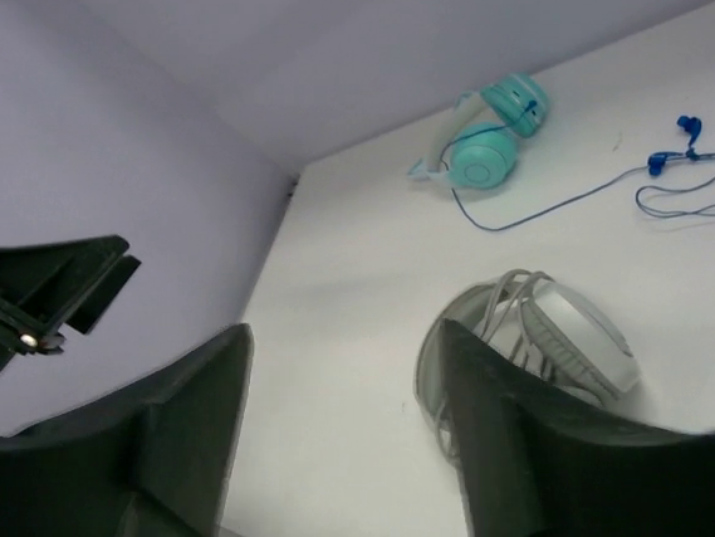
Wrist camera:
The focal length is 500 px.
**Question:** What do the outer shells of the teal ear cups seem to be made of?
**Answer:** They seem to be made of plastic.

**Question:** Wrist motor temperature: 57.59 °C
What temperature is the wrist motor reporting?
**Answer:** The wrist motor is reporting 57.59 °C.

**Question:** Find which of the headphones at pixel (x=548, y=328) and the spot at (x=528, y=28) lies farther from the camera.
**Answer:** the spot at (x=528, y=28)

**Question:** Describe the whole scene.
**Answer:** A white table stands against pale walls, with teal headphones near the back and blue earbuds on a cord to the right. Closer to the camera is a pair of white and grey headphones with a bundle of pale cable. Dark, blurry gripper fingers reach in from the bottom, and another black object shows at the left edge.

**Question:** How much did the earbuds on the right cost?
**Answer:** Can't tell from the photo.

